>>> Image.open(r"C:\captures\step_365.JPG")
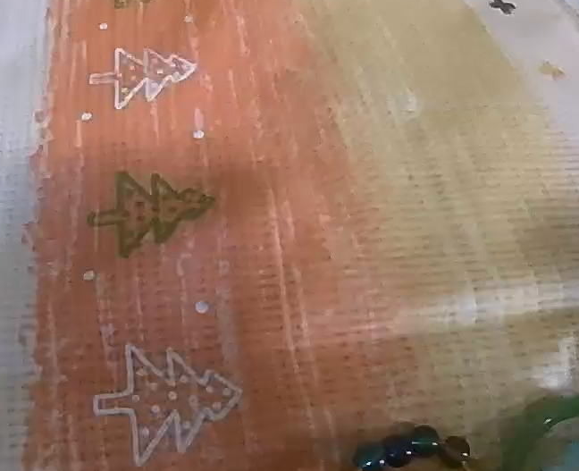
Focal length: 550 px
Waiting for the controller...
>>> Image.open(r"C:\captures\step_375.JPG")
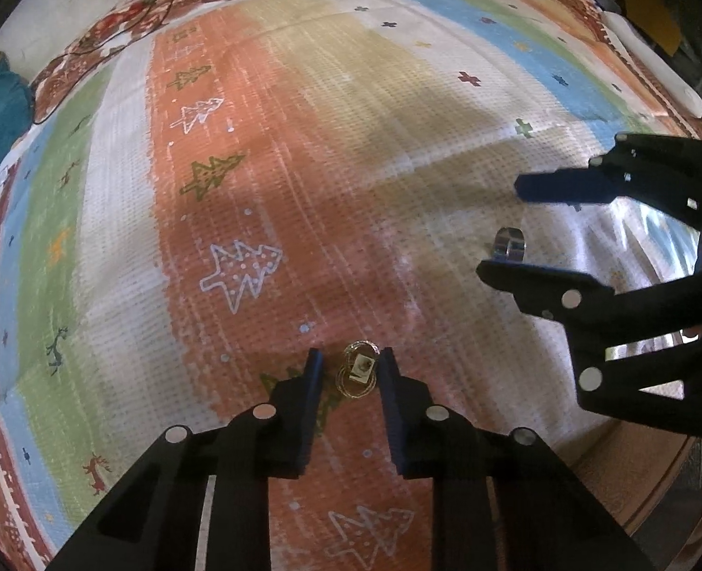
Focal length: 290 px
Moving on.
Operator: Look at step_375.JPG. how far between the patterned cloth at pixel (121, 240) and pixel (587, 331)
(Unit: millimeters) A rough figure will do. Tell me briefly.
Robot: Estimated: 224 mm.
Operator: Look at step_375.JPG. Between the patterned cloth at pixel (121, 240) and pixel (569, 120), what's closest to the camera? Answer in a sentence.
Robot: I'd say the patterned cloth at pixel (121, 240).
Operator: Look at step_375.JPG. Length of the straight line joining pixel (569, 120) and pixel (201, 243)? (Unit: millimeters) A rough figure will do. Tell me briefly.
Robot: Somewhere around 280 mm.
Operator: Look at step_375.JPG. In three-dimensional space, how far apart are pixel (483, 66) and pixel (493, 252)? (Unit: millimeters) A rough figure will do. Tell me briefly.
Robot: Approximately 180 mm.
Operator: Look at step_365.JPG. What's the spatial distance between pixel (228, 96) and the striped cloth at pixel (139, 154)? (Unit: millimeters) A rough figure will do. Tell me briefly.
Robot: Just about 44 mm.
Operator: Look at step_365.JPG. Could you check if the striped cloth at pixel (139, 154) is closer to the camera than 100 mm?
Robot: No
